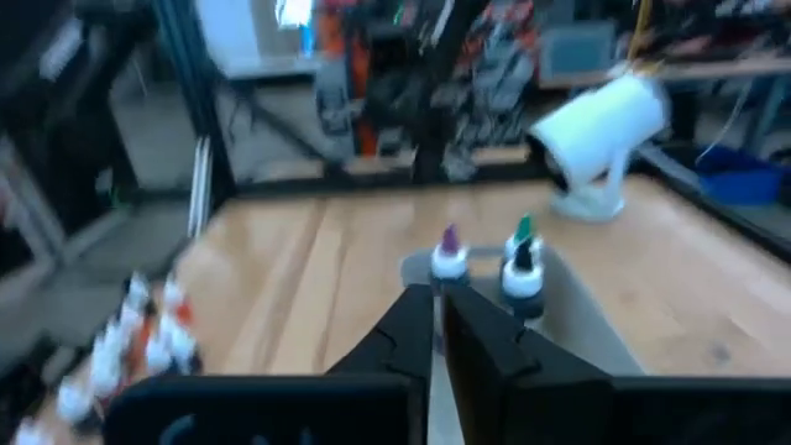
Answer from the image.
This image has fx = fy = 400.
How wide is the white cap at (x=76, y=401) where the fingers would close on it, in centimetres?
2.4
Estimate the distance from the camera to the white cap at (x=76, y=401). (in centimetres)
29.4
